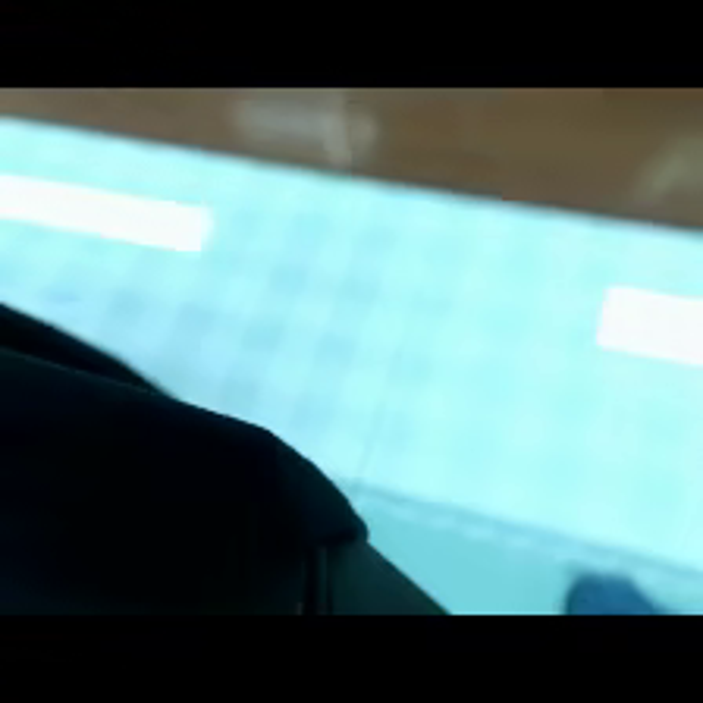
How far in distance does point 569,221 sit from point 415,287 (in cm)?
18.0

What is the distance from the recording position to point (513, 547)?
61.7cm

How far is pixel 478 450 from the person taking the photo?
66.2cm

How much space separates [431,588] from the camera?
61.2 centimetres

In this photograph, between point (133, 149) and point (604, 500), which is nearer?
point (604, 500)

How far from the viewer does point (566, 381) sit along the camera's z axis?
68.4 cm

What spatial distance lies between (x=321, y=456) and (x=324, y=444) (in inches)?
0.50

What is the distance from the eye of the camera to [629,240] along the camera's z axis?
0.742m

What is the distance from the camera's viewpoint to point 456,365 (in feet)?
2.307

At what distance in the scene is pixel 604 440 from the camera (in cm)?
65.6

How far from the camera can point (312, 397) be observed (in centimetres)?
70.2

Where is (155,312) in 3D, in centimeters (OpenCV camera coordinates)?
(-15.9, -8.3, 76.1)

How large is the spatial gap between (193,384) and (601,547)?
404 mm

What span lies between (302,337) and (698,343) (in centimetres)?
37.9

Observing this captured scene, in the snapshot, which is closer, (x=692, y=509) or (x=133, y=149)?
(x=692, y=509)

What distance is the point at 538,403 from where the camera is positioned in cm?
67.7

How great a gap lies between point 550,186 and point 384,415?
313 millimetres

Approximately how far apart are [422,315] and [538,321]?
114 millimetres

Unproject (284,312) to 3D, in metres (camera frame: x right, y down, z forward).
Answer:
(-0.022, -0.081, 0.747)

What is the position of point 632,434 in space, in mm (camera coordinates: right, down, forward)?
(298, 40, 656)
